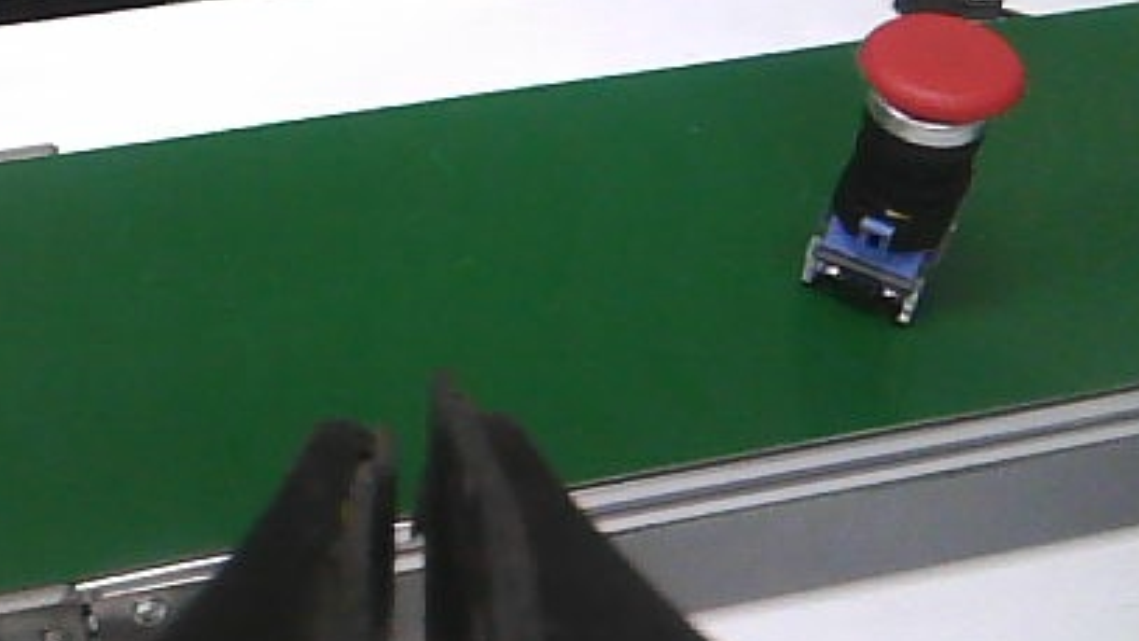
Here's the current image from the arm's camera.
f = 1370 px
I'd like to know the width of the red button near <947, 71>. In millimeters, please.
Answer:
approximately 35 millimeters
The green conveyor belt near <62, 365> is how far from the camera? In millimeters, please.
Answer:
approximately 362 millimeters
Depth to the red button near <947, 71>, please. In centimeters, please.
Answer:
approximately 32.2 centimeters
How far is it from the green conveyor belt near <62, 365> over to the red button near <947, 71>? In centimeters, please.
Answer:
approximately 23.2 centimeters
